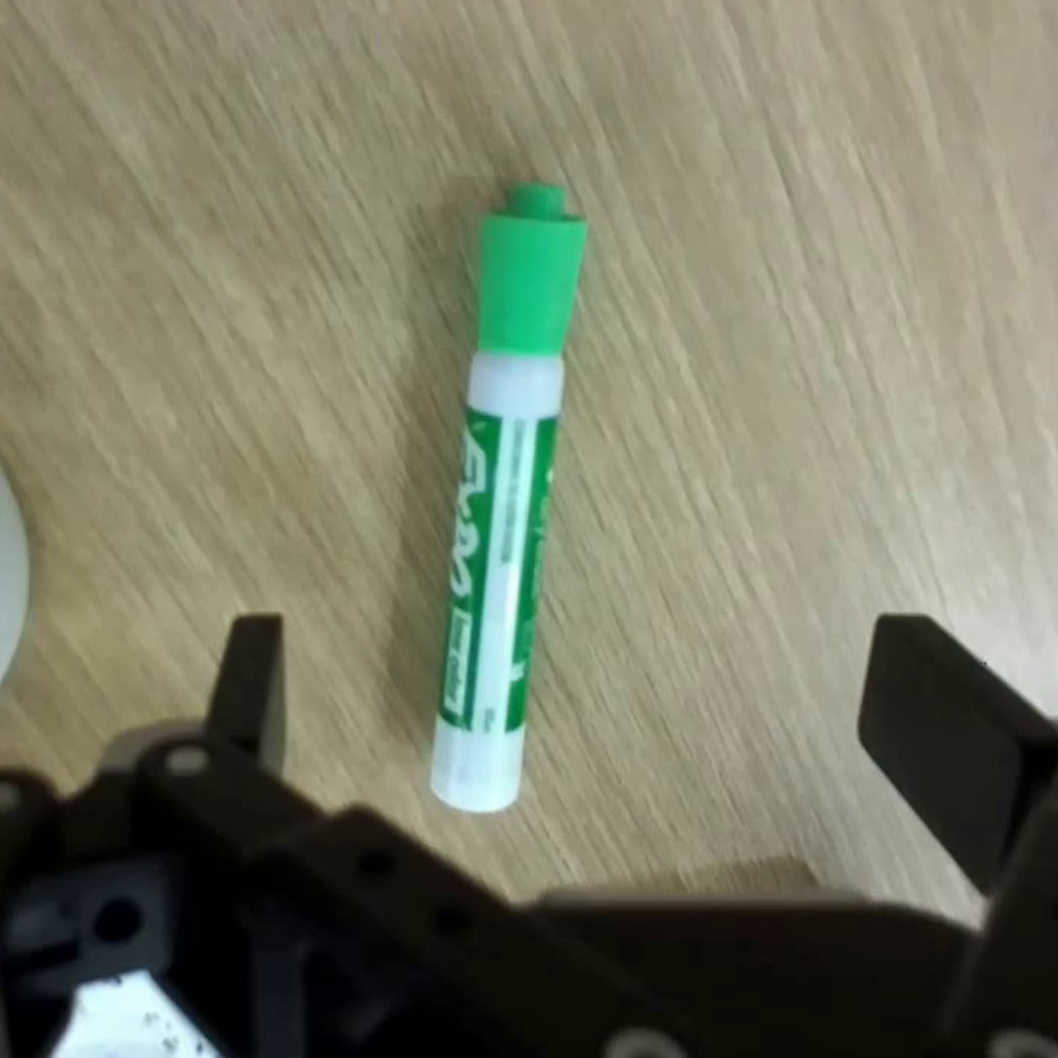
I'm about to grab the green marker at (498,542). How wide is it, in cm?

1.6 cm

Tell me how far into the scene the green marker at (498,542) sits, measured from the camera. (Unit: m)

0.184 m

